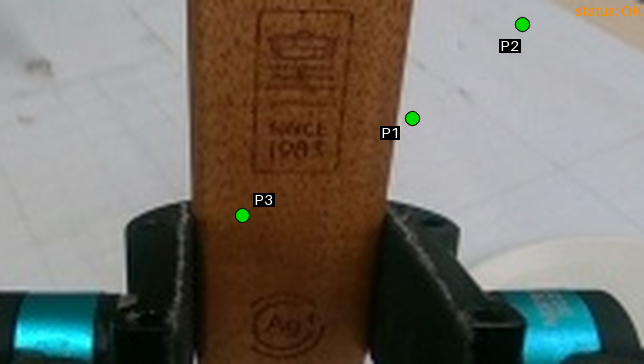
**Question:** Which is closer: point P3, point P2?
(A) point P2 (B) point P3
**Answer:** B

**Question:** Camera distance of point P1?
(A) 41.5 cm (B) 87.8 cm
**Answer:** A

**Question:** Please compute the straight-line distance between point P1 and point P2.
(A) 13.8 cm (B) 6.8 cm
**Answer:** A

